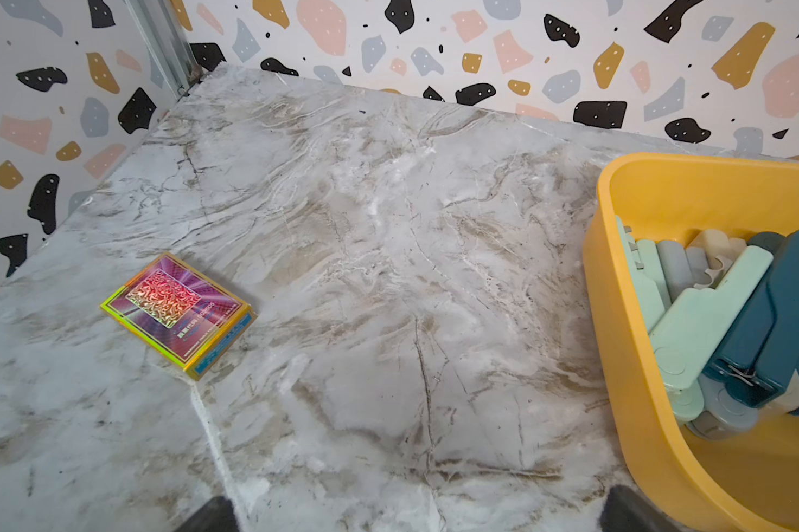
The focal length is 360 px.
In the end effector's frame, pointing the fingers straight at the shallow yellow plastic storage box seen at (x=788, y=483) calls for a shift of 23.1 centimeters to the right and 10.4 centimeters down.
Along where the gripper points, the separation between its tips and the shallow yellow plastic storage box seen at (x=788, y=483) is 9.0 centimeters.
